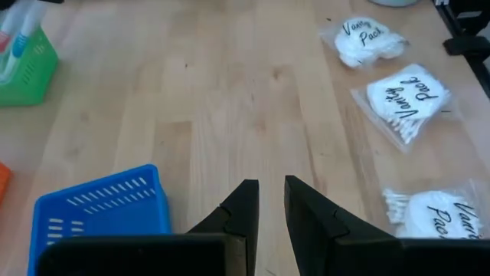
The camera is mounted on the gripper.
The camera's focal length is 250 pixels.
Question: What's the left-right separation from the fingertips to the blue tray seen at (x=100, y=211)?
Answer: Left 6.7 inches.

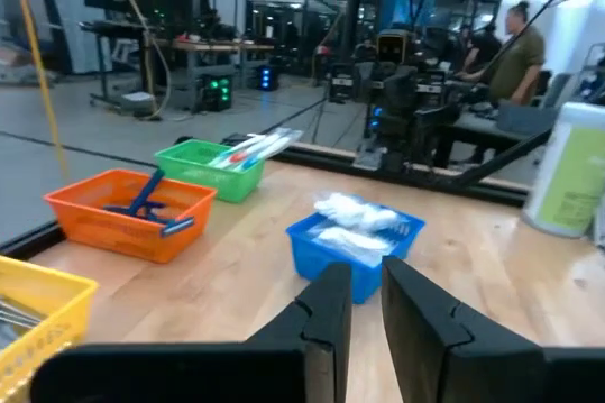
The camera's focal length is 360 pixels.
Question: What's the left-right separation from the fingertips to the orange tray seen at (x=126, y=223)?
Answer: Left 8.8 inches.

